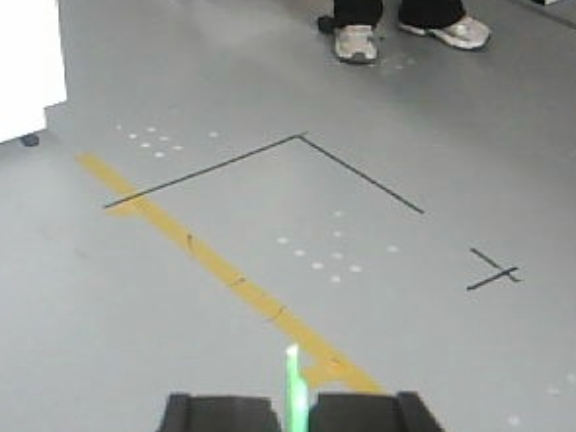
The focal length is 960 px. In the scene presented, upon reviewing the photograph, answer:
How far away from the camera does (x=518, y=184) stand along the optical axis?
212.9cm

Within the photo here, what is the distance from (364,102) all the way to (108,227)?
2.654 feet

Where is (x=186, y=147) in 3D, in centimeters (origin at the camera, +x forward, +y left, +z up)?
(220.1, 23.2, 15.5)

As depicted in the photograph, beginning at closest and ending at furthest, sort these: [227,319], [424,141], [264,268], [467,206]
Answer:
[227,319]
[264,268]
[467,206]
[424,141]

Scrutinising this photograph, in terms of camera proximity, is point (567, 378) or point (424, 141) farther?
point (424, 141)

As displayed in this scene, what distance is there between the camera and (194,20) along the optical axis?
9.223ft

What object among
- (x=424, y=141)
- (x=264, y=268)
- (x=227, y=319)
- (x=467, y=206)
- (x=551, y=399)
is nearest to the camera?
(x=551, y=399)

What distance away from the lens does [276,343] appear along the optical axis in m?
1.659

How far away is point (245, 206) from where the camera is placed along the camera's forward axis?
2.008 meters

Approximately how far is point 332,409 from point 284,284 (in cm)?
168.8

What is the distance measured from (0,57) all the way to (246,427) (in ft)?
6.604

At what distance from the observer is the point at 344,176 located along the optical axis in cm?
212.7

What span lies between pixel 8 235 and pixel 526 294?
99.9 cm

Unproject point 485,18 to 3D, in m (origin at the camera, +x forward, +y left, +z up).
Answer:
(2.922, -0.598, 0.598)

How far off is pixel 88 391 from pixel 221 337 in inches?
9.73

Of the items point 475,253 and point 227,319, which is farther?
point 475,253

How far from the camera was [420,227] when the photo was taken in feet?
6.481

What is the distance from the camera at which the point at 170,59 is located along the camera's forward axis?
8.477ft

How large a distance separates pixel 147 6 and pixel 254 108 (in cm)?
70.3

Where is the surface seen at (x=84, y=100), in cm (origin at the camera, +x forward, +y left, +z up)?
(236.5, 49.7, 28.2)

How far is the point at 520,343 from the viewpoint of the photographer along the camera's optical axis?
5.551 ft

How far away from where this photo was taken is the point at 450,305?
5.791ft
